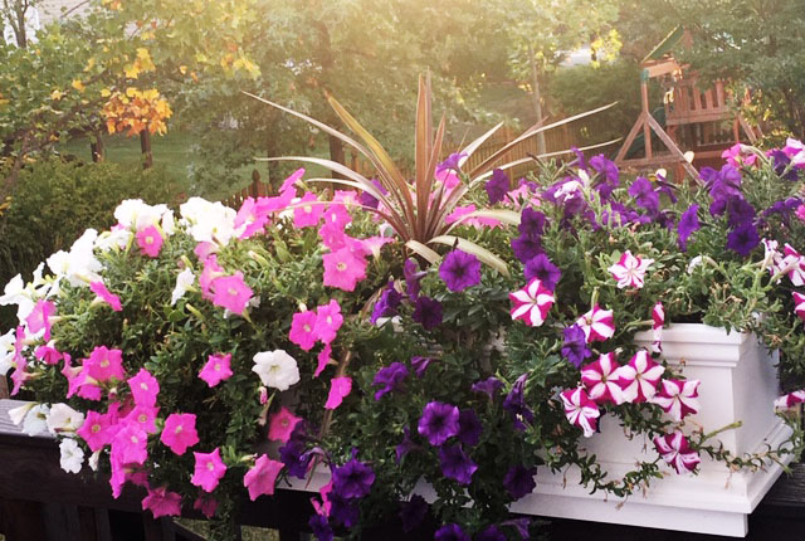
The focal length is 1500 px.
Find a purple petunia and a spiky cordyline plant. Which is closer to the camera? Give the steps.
Purple petunia: at (688, 225), depth ≈ 192.1 cm
Spiky cordyline plant: at (423, 191), depth ≈ 212.7 cm
Comparison: 192.1 < 212.7
Closer to the camera: purple petunia
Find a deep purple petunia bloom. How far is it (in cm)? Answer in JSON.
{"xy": [518, 404], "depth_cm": 181.4}
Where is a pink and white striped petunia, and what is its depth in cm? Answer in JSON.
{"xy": [639, 378], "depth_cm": 177.3}
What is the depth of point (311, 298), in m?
2.035
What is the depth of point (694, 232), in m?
1.966
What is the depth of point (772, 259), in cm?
188.0
